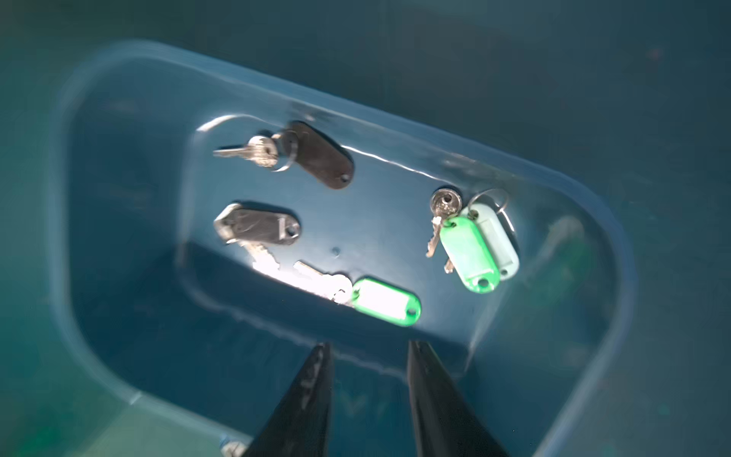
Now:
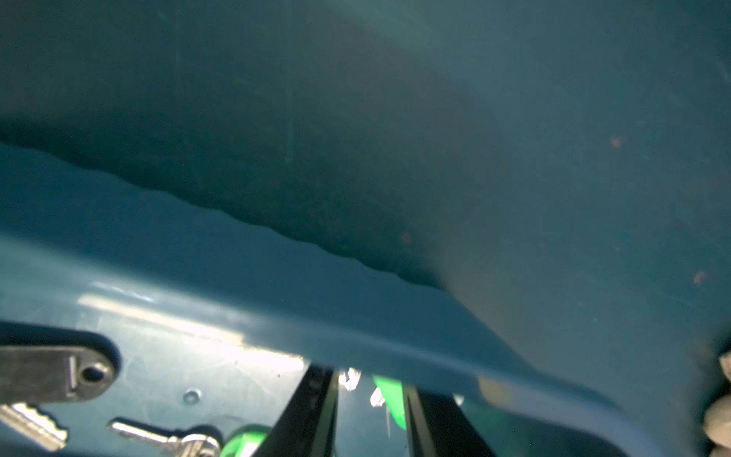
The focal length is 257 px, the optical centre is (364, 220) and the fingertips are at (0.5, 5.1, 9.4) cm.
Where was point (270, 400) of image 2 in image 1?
[379, 261]
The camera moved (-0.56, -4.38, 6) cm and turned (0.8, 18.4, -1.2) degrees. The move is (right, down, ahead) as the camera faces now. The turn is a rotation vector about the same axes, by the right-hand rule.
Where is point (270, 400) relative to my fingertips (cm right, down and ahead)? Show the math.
Same point in image 1: (379, 261)
Lens distortion: small
With the camera's turn undone = (379, 261) rotated by (-0.8, -18.4, 1.2) degrees = (294, 266)
Shift in y = 266 − 400 = -134 px
Pixels from centre = 266 − 220 = 46 px
Depth = (focal length × move down − pixels from centre × move ahead) ÷ shift = (257 × (-4.38) − 46 × 6) ÷ (-134) = (-1125.66 − 276) ÷ (-134) = -1401.66 ÷ (-134) = 10.5 cm
Right of the camera ≈ -3.8 cm
Down from the camera ≈ 6.9 cm
From the fingertips = (right, down, depth) − fingertips = (-3.8, 6.9, 10.5) − (0.5, 5.1, 9.4) = (-4.3, 1.8, 1.1) cm
Between the fingers? no
